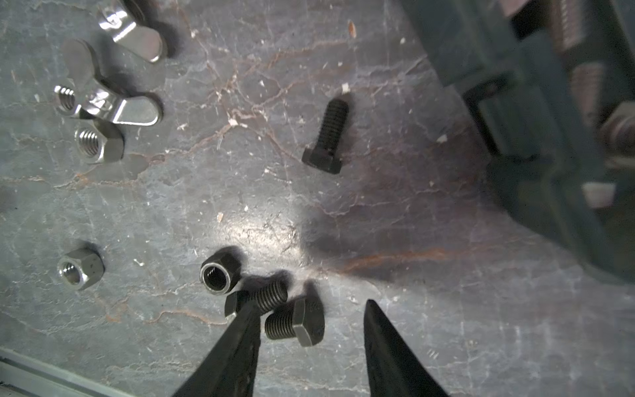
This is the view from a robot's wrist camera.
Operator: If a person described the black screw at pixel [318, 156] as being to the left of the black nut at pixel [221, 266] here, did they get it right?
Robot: no
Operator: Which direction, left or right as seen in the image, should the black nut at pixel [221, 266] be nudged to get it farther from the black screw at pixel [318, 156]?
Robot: left
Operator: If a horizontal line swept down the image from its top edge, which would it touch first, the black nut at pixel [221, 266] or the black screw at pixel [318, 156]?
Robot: the black screw
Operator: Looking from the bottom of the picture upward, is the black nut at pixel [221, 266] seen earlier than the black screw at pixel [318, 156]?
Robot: yes
